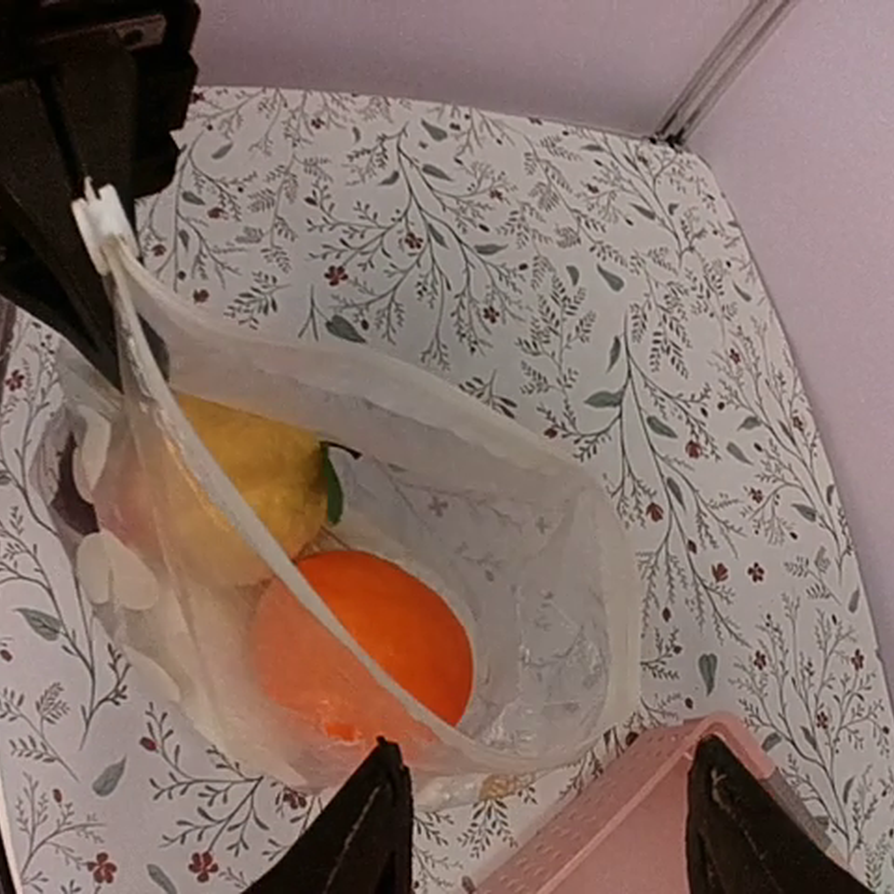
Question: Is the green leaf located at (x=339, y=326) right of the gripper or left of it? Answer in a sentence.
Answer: Horizontally, the green leaf located at (x=339, y=326) is offset from the gripper to the left.

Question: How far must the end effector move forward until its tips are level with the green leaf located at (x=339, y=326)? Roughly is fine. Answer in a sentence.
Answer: Along the tool axis, the green leaf located at (x=339, y=326) sits beyond the tool tip by 15 inches.

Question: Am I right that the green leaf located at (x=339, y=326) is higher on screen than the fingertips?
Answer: Yes.

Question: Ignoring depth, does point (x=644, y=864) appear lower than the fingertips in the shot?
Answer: Yes.

